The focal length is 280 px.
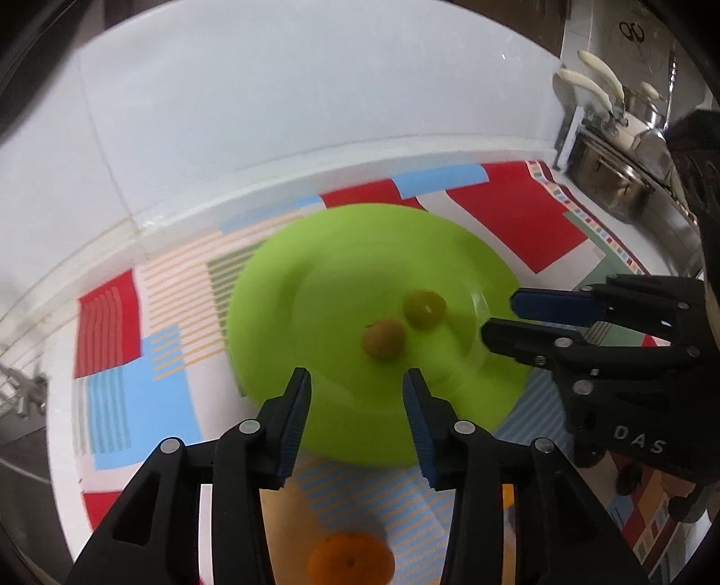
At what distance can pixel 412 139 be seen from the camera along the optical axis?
0.929ft

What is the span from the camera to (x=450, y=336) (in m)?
0.185

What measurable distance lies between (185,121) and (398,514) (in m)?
0.317

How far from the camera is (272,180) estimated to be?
9.43 inches

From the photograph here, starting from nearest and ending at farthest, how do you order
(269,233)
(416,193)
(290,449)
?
(290,449)
(269,233)
(416,193)

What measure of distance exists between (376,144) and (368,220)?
10.6 cm

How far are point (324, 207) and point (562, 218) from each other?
333 millimetres

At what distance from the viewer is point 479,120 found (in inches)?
11.59

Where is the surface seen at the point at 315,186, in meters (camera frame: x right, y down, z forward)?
(-0.042, -0.120, 0.260)

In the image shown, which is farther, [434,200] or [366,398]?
[434,200]

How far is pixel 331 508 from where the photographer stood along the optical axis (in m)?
0.123

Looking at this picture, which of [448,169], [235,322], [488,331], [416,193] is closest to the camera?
[488,331]

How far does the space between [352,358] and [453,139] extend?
315 millimetres

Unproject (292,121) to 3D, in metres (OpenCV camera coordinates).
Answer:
(-0.059, -0.170, 0.210)

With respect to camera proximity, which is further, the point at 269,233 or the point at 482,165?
the point at 482,165

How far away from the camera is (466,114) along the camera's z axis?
0.279 metres

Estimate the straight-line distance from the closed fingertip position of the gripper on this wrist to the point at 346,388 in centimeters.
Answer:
3.5

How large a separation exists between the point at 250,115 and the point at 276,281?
0.151m

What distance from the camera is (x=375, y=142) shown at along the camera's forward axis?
267 mm

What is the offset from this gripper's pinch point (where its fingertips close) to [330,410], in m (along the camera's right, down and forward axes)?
(-0.014, 0.024, 0.015)

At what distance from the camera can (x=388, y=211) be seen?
0.246 metres

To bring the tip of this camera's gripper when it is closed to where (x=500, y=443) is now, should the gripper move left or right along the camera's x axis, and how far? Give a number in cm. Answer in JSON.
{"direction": "right", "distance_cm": 4.6}

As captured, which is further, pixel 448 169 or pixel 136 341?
pixel 448 169

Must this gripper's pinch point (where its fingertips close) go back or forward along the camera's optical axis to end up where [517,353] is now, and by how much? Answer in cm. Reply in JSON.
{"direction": "back", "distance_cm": 2.2}

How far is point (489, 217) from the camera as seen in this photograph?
282 millimetres

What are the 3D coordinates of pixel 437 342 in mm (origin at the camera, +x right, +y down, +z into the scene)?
(55, 25, 183)

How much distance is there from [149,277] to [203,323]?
8.7cm
